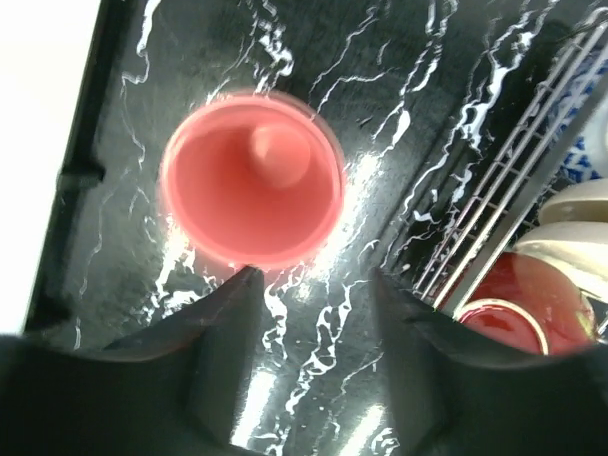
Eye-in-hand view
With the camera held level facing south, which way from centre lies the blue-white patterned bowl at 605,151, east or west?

west

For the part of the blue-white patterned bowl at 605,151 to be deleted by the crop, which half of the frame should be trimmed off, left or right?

right

